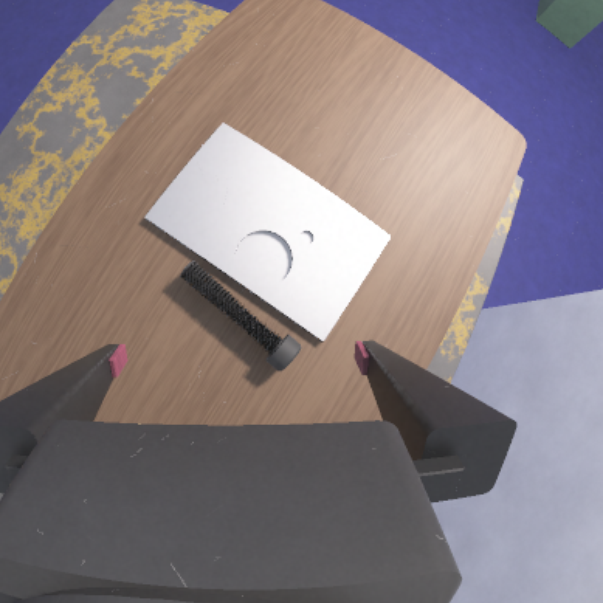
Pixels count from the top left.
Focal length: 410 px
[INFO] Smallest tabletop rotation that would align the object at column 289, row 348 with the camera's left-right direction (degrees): 41 degrees
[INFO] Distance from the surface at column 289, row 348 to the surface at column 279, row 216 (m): 0.125 metres
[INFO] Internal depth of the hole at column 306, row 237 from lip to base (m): 0.004 metres
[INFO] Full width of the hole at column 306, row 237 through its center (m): 0.014 metres
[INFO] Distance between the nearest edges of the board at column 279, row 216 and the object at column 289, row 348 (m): 0.009 metres
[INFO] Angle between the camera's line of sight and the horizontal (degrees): 78 degrees
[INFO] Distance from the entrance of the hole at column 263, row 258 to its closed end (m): 0.005 metres
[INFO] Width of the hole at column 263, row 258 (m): 0.054 metres
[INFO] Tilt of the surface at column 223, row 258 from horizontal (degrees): 1 degree
